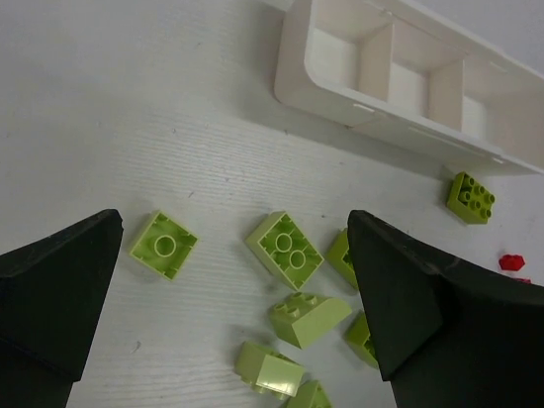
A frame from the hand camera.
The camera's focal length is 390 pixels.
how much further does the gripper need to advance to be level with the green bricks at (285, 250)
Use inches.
1.9 inches.
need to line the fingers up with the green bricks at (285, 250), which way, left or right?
Right.
